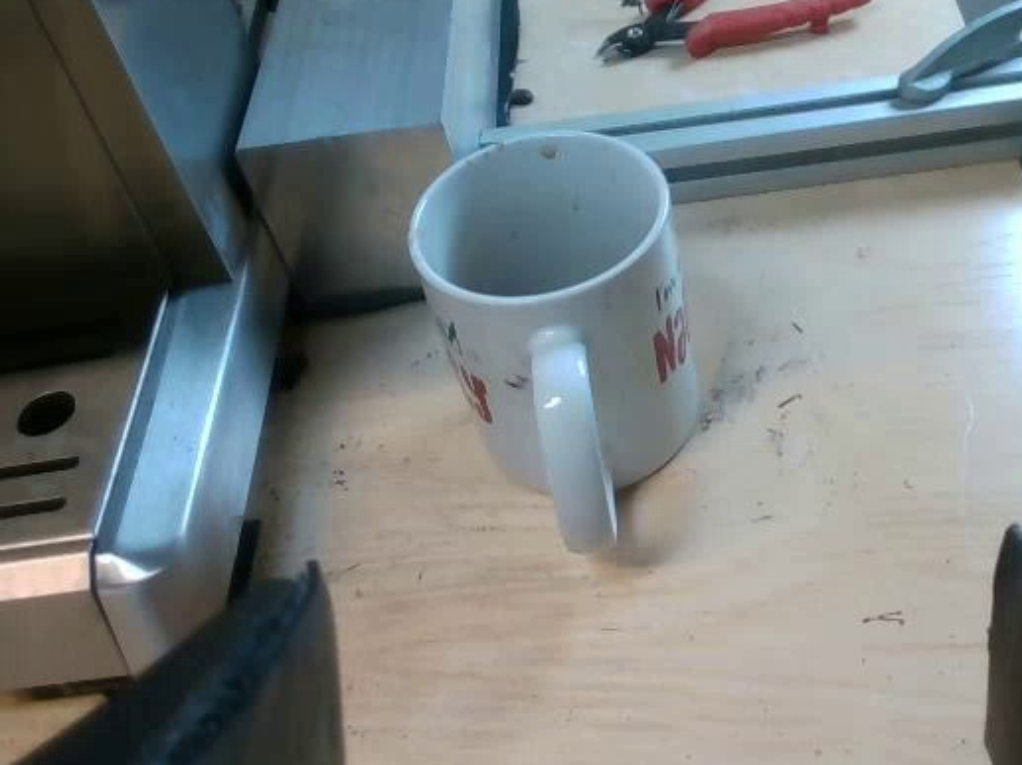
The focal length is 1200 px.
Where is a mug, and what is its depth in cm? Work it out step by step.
Pixel: (594, 378)
Opposite edges: (509, 140), (635, 484)
Apparent span = sqrt((635 - 509)**2 + (484 - 140)**2) = 366 px
True span ~ 12.3 cm
Distance from the camera = focal length * true span / apparent span = 1200 * 12.3 / 366 = 40.3 cm
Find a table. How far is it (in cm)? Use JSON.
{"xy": [890, 457], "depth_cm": 41.0}
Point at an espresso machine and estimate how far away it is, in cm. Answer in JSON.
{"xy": [169, 457], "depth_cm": 38.3}
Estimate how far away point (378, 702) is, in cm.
37.3
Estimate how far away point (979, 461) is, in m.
0.40
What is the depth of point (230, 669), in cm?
8.7
